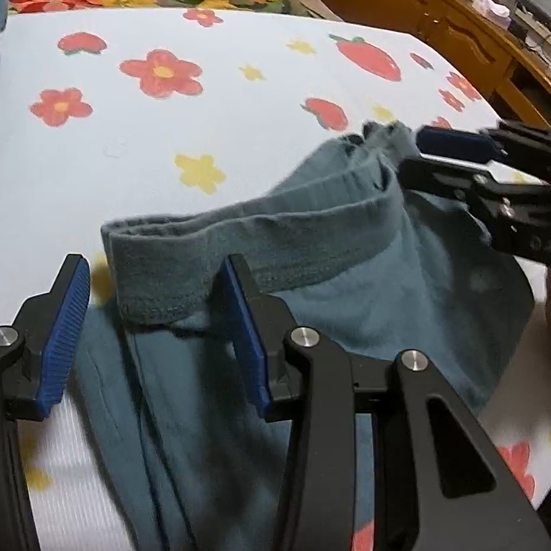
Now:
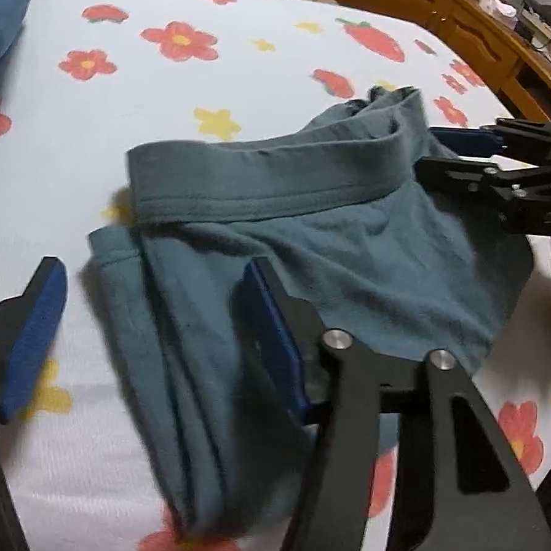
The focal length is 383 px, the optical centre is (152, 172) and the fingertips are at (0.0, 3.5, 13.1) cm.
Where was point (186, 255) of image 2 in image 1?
[168, 349]
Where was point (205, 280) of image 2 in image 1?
[185, 372]
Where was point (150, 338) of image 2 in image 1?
[128, 427]
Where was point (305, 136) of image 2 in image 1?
[298, 197]
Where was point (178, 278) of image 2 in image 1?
[159, 377]
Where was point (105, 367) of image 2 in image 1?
[82, 449]
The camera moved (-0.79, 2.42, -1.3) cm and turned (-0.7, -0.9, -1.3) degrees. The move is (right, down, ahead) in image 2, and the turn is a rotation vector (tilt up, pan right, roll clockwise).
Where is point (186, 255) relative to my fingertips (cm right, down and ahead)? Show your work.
Same point in image 1: (168, 349)
Lens distortion: too large to triangulate
Estimated depth ≈ 12.8 cm
Right of the camera = (x − centre x) × depth ÷ focal length = (186 − 152) × 12.8 ÷ 383 = 1.1 cm
Down from the camera = (y − centre y) × depth ÷ focal length = (255 − 172) × 12.8 ÷ 383 = 2.8 cm
Offset = (right, down, depth) − fingertips = (1.1, 2.8, 12.8) − (0.0, 3.5, 13.1) = (1.1, -0.7, -0.3) cm
If I closed now, would that point be between the fingertips? yes
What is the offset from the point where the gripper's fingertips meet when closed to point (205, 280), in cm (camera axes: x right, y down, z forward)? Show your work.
Same point in image 1: (185, 372)
Lens distortion: too large to triangulate
Estimated depth ≈ 12.3 cm
Right of the camera = (x − centre x) × depth ÷ focal length = (205 − 152) × 12.3 ÷ 383 = 1.7 cm
Down from the camera = (y − centre y) × depth ÷ focal length = (280 − 172) × 12.3 ÷ 383 = 3.5 cm
Offset = (right, down, depth) − fingertips = (1.7, 3.5, 12.3) − (0.0, 3.5, 13.1) = (1.7, 0.0, -0.8) cm
If I closed now, would that point be between the fingertips? yes
